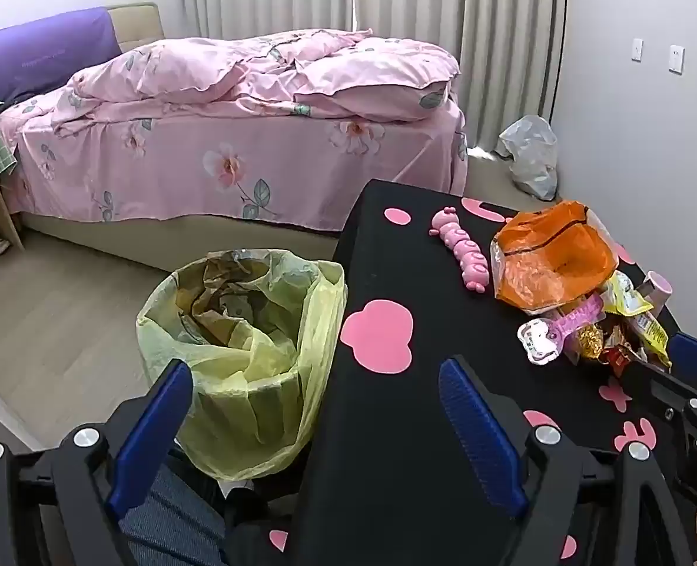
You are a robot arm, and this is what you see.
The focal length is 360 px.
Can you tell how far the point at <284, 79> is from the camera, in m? 0.666 metres.
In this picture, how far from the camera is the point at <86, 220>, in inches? 40.1 inches.
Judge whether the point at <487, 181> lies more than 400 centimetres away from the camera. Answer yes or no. No.
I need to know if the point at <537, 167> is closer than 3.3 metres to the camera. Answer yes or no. Yes.
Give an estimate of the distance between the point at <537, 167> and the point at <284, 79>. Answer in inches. 61.7 inches.
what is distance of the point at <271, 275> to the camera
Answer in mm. 418 millimetres.
